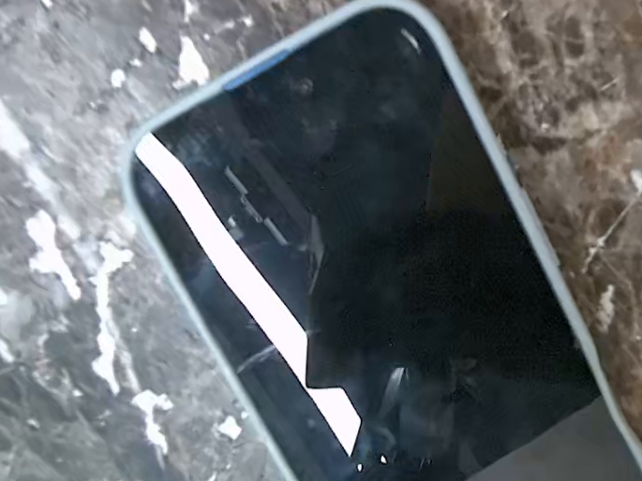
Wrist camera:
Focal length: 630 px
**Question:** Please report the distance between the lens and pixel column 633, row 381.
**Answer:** By my estimate, pixel column 633, row 381 is 0.138 metres from the camera.

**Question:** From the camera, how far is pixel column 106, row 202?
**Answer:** In camera coordinates, pixel column 106, row 202 has a depth of 0.158 metres.

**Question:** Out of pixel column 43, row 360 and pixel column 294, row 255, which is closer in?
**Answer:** Between pixel column 43, row 360 and pixel column 294, row 255, the one more in the foreground is pixel column 294, row 255.

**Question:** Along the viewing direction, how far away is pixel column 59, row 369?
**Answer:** The camera is separated from pixel column 59, row 369 by 0.170 metres.

